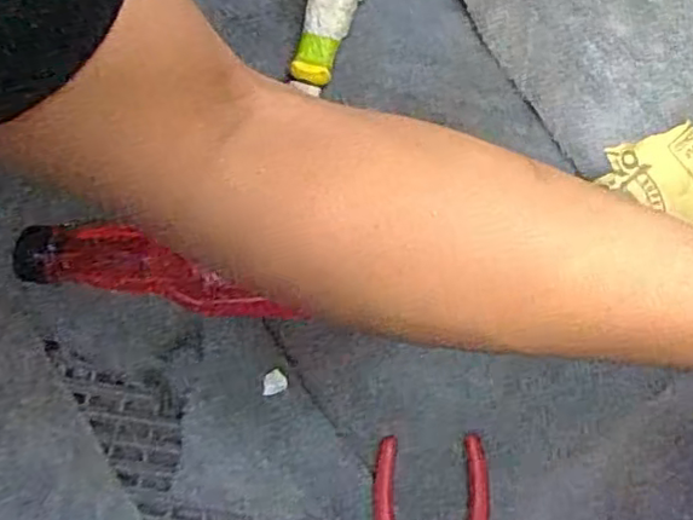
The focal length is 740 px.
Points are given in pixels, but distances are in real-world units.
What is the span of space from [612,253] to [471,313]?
52mm

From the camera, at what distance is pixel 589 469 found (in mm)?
414

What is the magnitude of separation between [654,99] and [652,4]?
63 millimetres

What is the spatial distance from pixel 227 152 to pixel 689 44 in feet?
1.109

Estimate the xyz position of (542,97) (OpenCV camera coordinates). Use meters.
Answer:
(0.122, -0.101, 0.433)

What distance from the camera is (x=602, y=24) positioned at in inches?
17.09

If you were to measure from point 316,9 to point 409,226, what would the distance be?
261mm

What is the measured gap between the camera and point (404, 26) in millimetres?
457

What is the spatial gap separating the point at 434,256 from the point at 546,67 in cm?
25.7

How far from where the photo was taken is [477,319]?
0.767ft

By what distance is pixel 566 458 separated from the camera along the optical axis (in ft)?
1.367

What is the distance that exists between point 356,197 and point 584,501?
0.888 ft

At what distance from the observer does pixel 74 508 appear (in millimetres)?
532

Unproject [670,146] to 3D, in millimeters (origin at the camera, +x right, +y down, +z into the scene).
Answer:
(178, -62, 377)

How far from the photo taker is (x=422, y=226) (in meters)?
0.231

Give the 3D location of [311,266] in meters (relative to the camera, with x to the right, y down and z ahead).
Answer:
(-0.009, 0.001, 0.228)

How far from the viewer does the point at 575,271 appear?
0.760 feet

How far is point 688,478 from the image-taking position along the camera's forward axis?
1.338 ft
